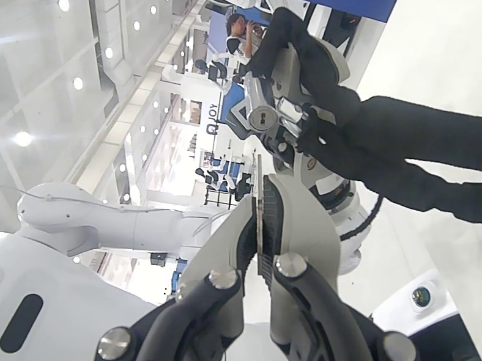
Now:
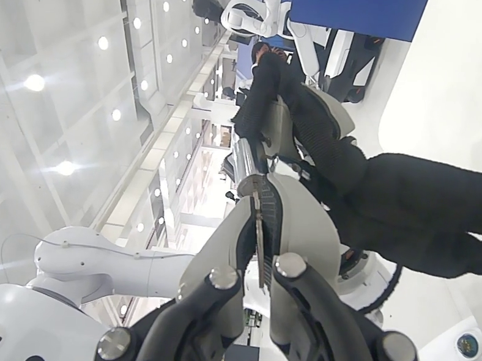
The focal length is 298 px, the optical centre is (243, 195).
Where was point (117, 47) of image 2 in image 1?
[79, 9]
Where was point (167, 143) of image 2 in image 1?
[134, 116]
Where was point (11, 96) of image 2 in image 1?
out of view
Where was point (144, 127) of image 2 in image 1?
[109, 98]
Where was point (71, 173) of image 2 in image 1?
[28, 144]
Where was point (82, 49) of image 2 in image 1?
[41, 9]
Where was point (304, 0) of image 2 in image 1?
out of view
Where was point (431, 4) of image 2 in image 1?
out of view
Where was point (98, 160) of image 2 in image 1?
[58, 131]
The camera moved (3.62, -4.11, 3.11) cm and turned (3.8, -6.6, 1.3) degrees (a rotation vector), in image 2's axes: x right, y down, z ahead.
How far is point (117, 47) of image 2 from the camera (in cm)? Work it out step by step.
Match in image 1: (79, 9)
Lens distortion: too large to triangulate
Depth by eye ≈ 456.0 cm
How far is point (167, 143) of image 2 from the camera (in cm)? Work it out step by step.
Match in image 1: (134, 116)
Lens distortion: small
Corrected for the turn = (134, 116) rotated by (-3.8, 6.6, -1.3) degrees = (171, 141)
Parallax in x = 171 - 167 = 4 px, too small to triangulate
Depth by eye ≈ 558.9 cm
